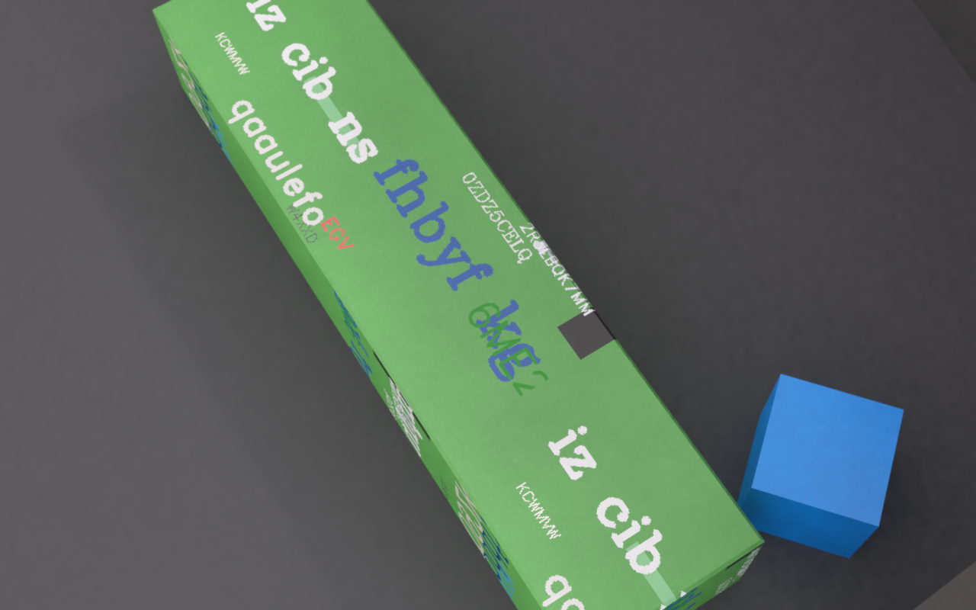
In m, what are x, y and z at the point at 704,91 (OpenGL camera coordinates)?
(0.061, 0.060, -0.386)

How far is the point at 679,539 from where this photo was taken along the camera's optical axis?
0.967ft

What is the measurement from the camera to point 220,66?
0.35 meters

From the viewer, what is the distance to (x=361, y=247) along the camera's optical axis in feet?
1.06

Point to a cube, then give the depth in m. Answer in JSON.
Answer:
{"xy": [820, 466], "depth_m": 0.310}

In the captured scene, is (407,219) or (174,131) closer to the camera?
(407,219)

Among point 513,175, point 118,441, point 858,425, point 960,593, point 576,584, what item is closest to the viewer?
point 960,593

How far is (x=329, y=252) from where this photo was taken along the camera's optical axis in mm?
324

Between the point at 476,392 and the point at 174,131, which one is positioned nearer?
the point at 476,392

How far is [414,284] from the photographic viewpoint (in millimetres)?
320

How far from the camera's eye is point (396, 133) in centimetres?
33.8

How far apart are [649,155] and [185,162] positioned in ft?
0.42

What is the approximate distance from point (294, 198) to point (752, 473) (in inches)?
4.98

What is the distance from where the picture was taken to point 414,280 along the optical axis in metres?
0.32

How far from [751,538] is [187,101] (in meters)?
0.20

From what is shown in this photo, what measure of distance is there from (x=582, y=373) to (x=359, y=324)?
0.173 ft

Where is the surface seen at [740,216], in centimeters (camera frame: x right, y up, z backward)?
(6.8, 2.4, -36.9)

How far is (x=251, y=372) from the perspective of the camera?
352 millimetres
